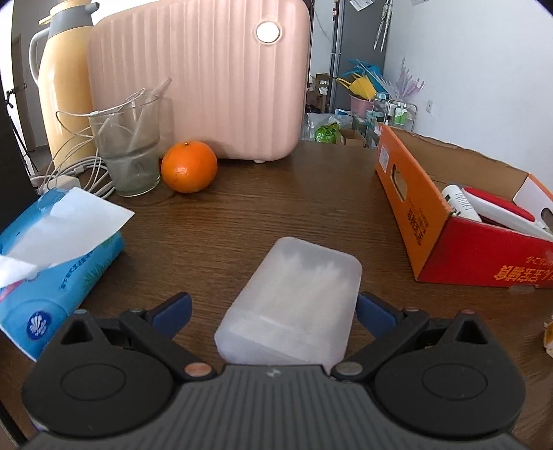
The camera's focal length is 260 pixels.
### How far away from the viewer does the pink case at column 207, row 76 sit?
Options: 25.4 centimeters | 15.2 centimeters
25.4 centimeters

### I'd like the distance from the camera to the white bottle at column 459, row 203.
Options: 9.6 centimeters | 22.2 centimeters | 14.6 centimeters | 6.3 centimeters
22.2 centimeters

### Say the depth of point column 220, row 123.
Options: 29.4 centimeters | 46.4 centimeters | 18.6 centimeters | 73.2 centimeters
29.4 centimeters

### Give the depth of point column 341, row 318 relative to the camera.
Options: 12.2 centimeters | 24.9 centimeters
12.2 centimeters

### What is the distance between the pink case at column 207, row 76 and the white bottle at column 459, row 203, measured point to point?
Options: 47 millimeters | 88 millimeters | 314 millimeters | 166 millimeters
314 millimeters

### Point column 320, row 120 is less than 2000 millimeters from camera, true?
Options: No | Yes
No

